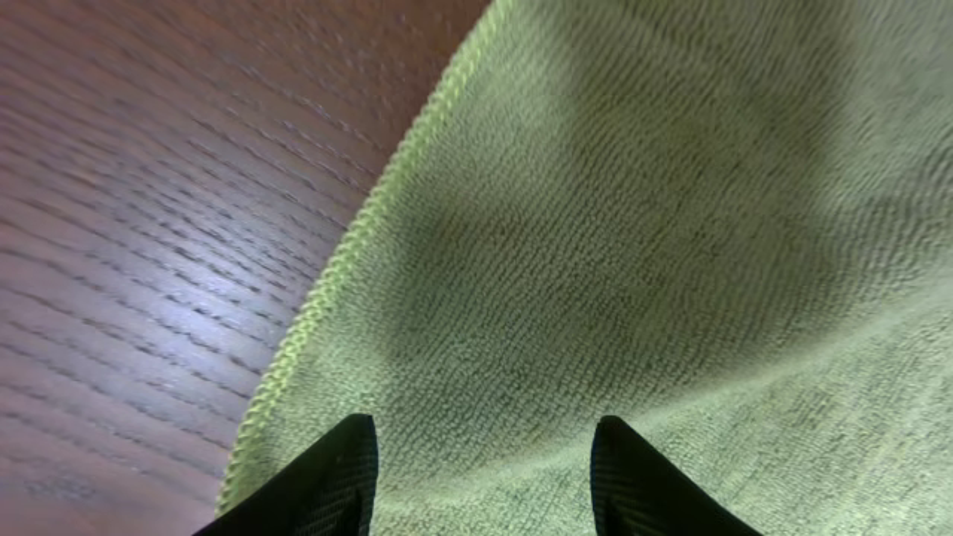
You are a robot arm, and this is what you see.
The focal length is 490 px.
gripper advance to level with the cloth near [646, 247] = 0.040 meters
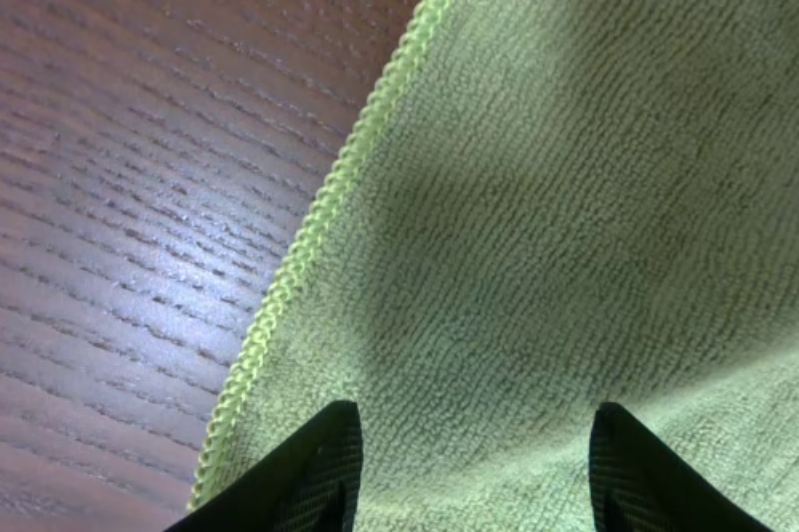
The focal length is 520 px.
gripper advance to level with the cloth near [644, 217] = 0.034 meters
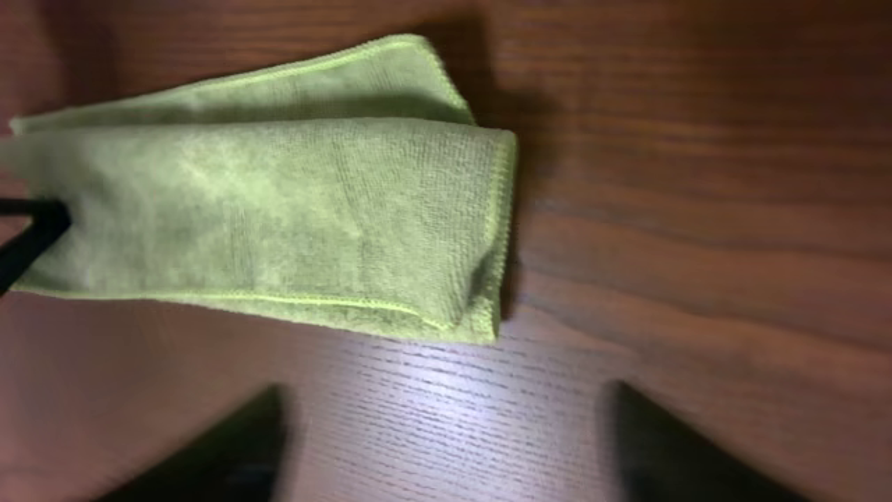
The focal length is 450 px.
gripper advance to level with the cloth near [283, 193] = 0.121 meters
